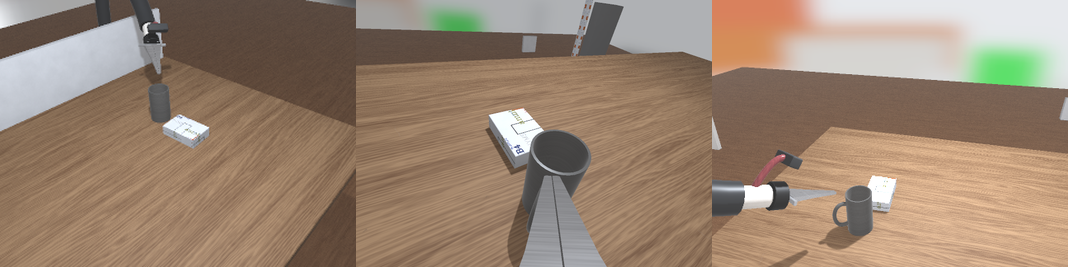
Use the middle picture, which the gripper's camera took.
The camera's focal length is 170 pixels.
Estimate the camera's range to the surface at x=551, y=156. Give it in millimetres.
242 mm
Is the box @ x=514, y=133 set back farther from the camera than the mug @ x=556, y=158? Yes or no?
Yes
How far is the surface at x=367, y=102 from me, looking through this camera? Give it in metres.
0.375 m
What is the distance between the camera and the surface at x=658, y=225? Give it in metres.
0.252 m
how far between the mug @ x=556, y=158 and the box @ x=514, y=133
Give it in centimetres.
10.4 cm
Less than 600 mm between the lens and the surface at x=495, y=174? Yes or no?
Yes
